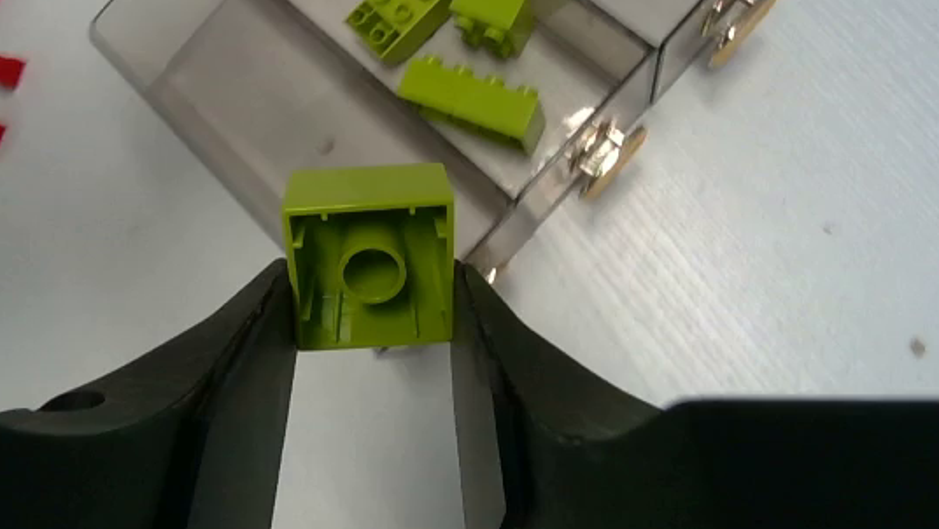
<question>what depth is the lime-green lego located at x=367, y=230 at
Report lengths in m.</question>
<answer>0.135m.</answer>
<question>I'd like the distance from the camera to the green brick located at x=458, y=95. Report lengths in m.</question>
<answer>0.308m.</answer>
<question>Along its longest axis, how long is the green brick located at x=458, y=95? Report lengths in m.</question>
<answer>0.067m.</answer>
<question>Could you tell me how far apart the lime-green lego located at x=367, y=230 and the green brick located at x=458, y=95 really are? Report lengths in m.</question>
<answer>0.184m.</answer>
